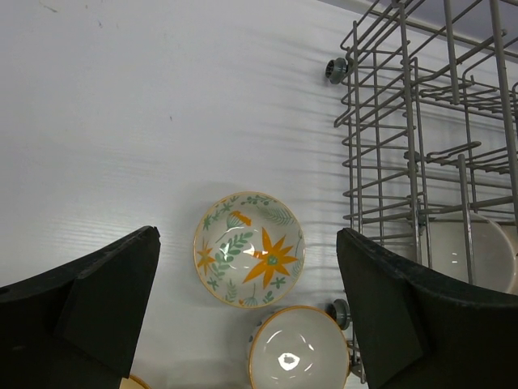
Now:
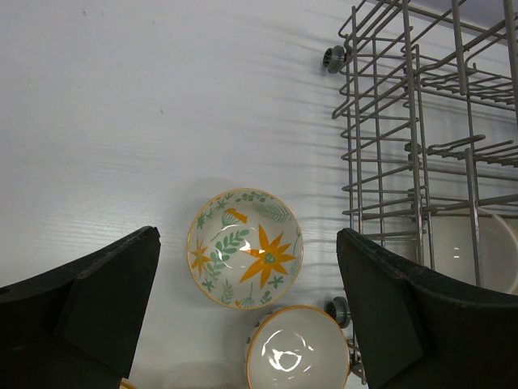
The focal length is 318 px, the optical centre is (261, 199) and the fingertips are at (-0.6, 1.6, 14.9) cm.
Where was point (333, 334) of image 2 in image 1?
[334, 334]
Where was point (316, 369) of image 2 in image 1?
[316, 368]
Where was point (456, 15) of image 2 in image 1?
[449, 31]
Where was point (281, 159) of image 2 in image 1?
[284, 165]
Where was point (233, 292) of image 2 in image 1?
[237, 292]
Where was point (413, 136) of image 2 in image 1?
[410, 144]
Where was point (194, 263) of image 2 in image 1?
[200, 263]
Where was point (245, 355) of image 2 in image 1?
[248, 353]
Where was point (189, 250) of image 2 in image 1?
[196, 250]
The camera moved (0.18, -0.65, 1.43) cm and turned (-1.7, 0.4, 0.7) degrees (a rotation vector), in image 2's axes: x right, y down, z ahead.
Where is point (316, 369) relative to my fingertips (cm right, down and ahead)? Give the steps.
Same point in image 1: (316, 368)
Lens distortion: small, but the shift is too small to rely on once the turn is undone
Estimated depth ≈ 34.2 cm
Right of the camera ≈ 6.0 cm
Down from the camera ≈ 18.5 cm
Offset = (right, down, depth) - fingertips = (6.0, 18.5, 34.2) - (-0.6, 1.6, 14.9) = (6.6, 16.9, 19.3) cm
Between the fingers? no
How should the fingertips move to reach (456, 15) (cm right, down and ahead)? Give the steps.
Same point in image 1: (449, 31)
Lens distortion: small
Corrected for the turn = (449, 31) rotated by (1.7, -0.4, -0.7) degrees = (447, 17)
Shift in x = 447 - 456 = -9 px, too small to triangulate
Estimated depth ≈ 24.1 cm
Right of the camera ≈ 15.0 cm
Down from the camera ≈ -14.1 cm
Offset = (right, down, depth) - fingertips = (15.0, -14.1, 24.1) - (-0.6, 1.6, 14.9) = (15.6, -15.7, 9.2) cm
Between the fingers? no
